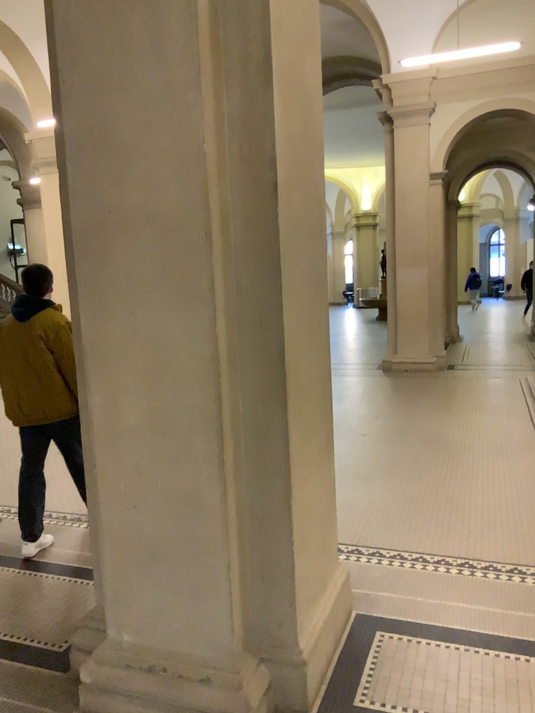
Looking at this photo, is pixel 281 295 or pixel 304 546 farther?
pixel 304 546

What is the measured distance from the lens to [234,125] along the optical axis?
6.70 feet

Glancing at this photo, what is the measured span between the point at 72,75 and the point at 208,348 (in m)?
1.06

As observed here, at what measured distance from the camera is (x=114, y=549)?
2.23m

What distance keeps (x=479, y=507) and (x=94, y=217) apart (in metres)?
3.17

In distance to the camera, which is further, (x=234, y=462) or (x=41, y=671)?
(x=41, y=671)

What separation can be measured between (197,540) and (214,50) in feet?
5.51

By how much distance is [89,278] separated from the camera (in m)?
2.10

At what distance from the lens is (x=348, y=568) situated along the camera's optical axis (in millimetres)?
3207

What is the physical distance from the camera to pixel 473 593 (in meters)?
2.91

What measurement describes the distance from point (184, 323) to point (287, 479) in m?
0.70

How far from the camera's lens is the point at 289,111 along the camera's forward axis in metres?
2.21

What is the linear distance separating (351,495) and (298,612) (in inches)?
79.6

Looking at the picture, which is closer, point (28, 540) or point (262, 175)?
point (262, 175)

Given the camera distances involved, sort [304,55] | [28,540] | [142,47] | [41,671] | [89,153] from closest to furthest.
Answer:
1. [142,47]
2. [89,153]
3. [304,55]
4. [41,671]
5. [28,540]

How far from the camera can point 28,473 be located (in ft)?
12.0

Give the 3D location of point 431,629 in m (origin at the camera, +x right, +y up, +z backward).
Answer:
(0.74, -1.25, -2.63)

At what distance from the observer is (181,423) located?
2.04 metres

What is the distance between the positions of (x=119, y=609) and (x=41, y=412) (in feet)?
5.55

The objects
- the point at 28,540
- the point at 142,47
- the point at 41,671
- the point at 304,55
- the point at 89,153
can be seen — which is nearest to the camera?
the point at 142,47

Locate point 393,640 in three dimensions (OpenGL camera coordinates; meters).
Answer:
(0.55, -1.27, -2.57)

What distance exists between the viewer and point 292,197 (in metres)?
2.26

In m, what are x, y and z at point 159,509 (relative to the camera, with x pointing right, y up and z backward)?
(-0.39, -0.58, -2.12)
